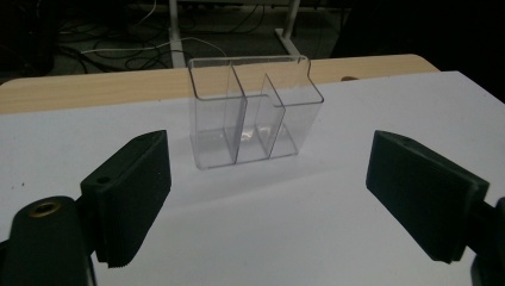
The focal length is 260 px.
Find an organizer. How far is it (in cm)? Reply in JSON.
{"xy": [256, 100], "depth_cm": 23.2}
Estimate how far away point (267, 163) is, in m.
0.31
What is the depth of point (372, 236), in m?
0.27
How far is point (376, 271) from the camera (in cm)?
24.3
